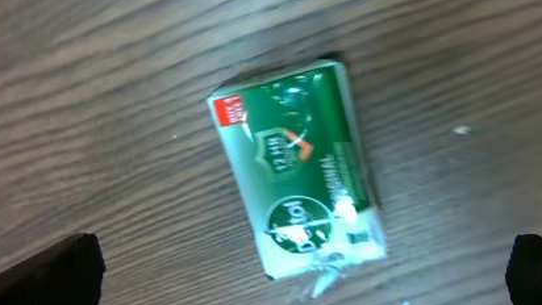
Q1. I'm about to grab the green Dettol soap bar. How wide is it in meters? Just the number.
A1. 0.051

